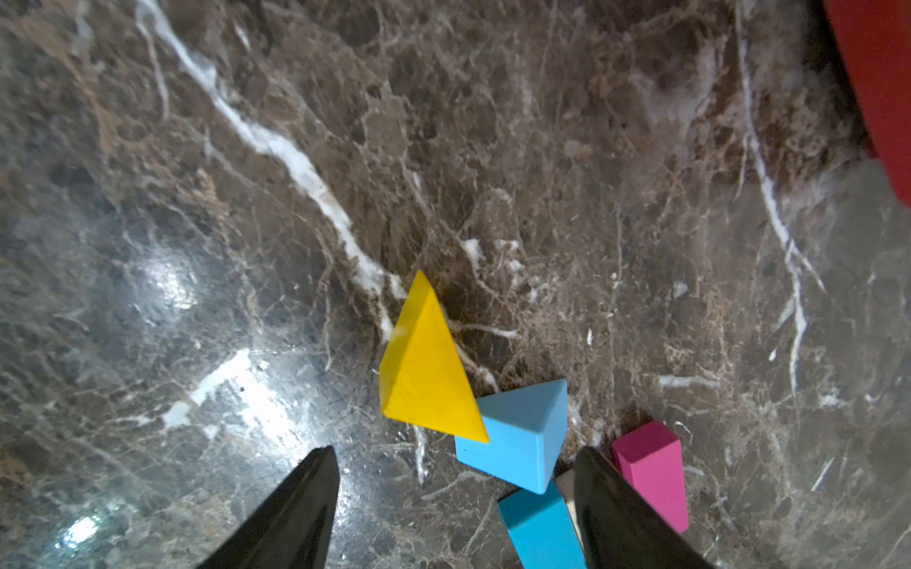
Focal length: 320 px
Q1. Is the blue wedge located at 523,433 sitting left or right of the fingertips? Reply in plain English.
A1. To center on the blue wedge located at 523,433, the arm must translate right.

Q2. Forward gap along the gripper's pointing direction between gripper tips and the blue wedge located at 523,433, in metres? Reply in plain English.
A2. The forward distance from the fingertips along the tool axis to the blue wedge located at 523,433 is 0.022 m.

